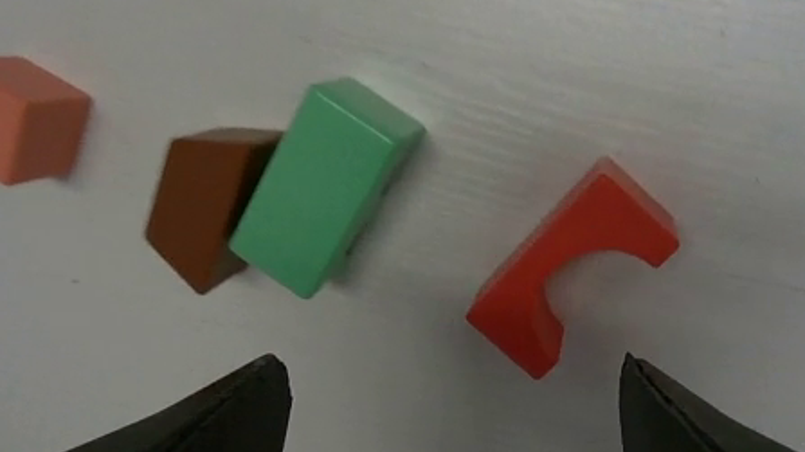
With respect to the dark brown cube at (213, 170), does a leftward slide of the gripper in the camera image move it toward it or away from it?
toward it
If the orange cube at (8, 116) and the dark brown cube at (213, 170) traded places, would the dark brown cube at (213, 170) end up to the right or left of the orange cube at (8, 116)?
left
